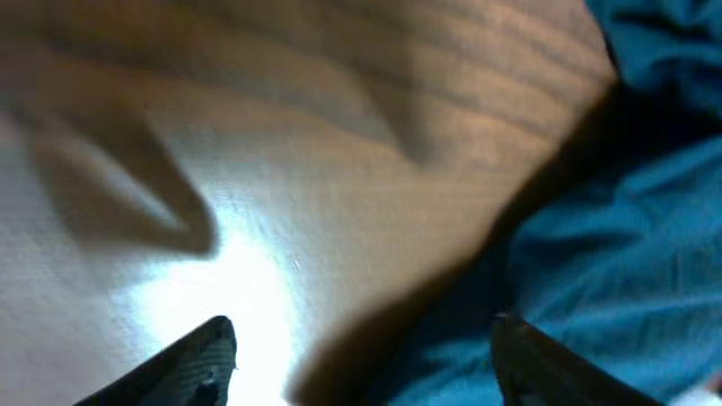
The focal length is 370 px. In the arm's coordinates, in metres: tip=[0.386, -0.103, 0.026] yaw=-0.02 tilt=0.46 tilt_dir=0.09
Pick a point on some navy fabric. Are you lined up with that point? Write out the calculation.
Navy fabric: at (605, 270)
Where the gripper would land: (313, 262)
Error right in the picture ≈ 0.138 m
Error up in the picture ≈ -0.029 m
Picture right, in the arm's axes = (cos(yaw), sin(yaw)) = (cos(-0.02), sin(-0.02)) = (1.000, -0.020)
Picture up, in the arm's axes = (-sin(yaw), cos(yaw)) = (0.020, 1.000)
Move = error right * picture right + error up * picture up = 0.138 * (1.000, -0.020) + (-0.029) * (0.020, 1.000) = (0.137, -0.032) m
New position = tip + move = (0.386, -0.103) + (0.137, -0.032) = (0.523, -0.135) m
Distance to move = sqrt(0.137^2 + (-0.032)^2) = 0.141 m
Lined up (within 0.02 m)? 0.141 >= 0.02, so no
